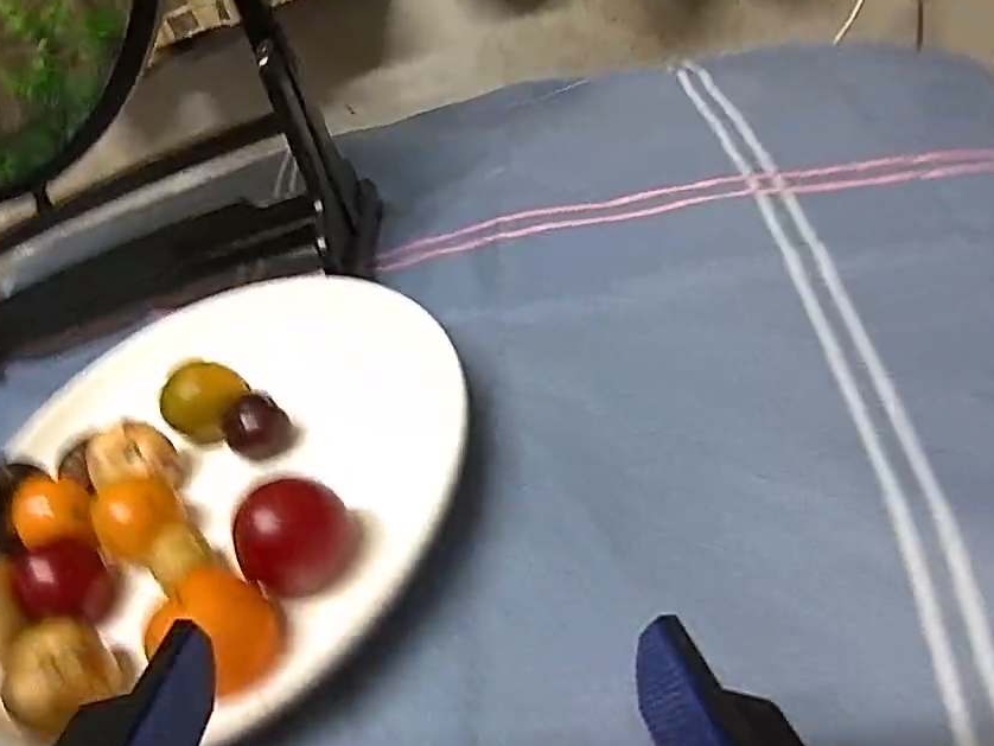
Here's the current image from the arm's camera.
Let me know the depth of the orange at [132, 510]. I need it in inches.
Looks like 10.5 inches.
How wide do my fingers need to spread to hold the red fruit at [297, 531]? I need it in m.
0.040 meters wide.
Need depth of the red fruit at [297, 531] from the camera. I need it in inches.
About 8.9 inches from the camera.
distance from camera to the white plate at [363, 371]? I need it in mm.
Somewhere near 312 millimeters.
